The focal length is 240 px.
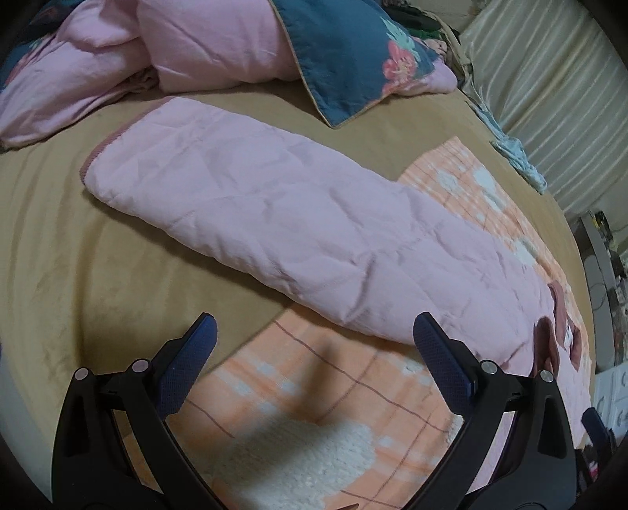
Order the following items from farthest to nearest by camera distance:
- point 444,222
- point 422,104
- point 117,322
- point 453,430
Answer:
1. point 422,104
2. point 444,222
3. point 453,430
4. point 117,322

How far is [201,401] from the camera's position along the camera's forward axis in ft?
0.367

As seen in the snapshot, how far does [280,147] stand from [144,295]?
0.540 ft

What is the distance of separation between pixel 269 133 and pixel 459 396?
237 millimetres

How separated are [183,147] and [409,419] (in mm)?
284

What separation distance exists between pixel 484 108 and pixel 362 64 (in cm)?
234.3

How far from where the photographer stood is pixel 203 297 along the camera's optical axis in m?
0.149

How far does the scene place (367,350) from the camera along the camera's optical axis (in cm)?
16.4

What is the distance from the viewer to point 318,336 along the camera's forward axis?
160 mm

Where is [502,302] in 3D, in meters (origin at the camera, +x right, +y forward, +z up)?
(0.202, 0.195, -0.057)

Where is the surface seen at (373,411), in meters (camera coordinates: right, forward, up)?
(0.043, 0.140, -0.115)

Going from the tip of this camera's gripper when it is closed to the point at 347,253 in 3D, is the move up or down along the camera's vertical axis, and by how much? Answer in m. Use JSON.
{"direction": "up", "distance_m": 0.032}

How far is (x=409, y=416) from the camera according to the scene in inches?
5.69

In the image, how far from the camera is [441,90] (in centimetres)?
74.2

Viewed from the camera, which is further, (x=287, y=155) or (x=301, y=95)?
(x=301, y=95)

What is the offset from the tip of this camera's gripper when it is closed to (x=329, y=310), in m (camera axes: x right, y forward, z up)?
(0.011, 0.022, -0.005)

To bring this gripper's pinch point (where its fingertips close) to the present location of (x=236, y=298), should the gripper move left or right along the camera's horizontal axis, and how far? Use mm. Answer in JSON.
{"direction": "left", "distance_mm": 52}

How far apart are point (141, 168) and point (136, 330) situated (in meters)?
0.119

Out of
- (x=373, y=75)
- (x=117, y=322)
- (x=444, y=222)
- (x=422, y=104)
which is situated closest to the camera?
(x=117, y=322)

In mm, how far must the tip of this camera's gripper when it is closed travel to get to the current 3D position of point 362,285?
43

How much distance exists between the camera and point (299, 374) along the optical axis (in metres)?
0.141

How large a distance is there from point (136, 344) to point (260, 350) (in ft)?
0.275

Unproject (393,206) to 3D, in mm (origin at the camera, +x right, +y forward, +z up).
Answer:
(73, 212, 40)

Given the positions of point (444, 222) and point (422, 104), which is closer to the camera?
point (444, 222)

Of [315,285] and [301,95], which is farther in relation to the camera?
[301,95]

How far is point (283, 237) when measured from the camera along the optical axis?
0.501 feet

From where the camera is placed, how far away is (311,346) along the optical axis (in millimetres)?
154
